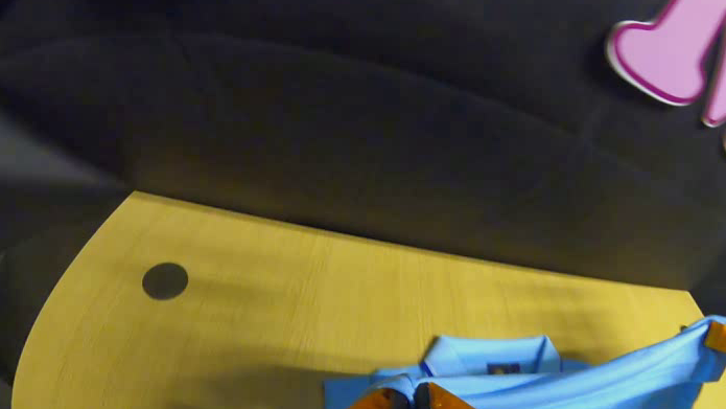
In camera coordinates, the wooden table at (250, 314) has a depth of 0.318 m.
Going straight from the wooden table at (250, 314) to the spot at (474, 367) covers 0.241 m.
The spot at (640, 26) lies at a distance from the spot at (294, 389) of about 0.426 m.
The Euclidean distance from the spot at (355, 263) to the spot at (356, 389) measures 0.179 m.
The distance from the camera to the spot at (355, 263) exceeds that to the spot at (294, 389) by 0.151 m.
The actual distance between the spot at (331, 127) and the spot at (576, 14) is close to 0.204 m.
